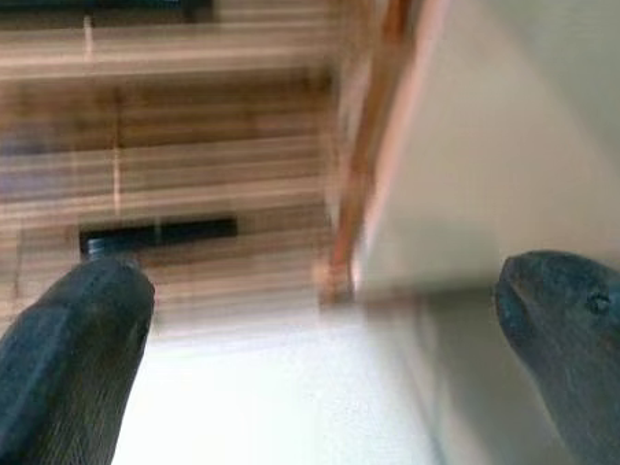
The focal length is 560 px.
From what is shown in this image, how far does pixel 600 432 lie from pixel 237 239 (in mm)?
814

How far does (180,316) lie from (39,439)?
0.848 metres

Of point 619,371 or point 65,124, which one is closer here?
point 619,371

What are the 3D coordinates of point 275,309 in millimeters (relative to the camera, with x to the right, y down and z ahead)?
(-56, 124, 896)

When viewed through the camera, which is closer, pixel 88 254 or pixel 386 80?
pixel 386 80

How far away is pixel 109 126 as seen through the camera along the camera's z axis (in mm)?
810

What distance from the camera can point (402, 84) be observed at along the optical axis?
1.796ft

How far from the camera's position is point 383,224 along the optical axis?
28.90 inches

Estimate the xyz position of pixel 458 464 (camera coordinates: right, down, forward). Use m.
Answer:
(0.208, 0.325, 0.789)

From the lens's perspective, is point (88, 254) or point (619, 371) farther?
point (88, 254)

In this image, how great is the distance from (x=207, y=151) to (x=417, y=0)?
40.8 centimetres

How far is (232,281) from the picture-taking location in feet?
2.913

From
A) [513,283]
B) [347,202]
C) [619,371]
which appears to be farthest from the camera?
[347,202]

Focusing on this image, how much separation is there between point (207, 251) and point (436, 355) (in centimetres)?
39.4

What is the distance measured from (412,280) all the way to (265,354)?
0.821ft

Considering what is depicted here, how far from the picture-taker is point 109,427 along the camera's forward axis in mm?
82

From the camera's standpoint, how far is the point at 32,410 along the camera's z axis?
0.192 feet

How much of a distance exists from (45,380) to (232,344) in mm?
813

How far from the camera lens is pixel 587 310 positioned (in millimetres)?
77

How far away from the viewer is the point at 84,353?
0.229 feet

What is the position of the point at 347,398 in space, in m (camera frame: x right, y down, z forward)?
(0.055, 0.245, 0.823)

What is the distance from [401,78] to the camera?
545 mm

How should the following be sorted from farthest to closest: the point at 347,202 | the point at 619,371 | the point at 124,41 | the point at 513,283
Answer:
the point at 347,202 > the point at 124,41 > the point at 513,283 > the point at 619,371
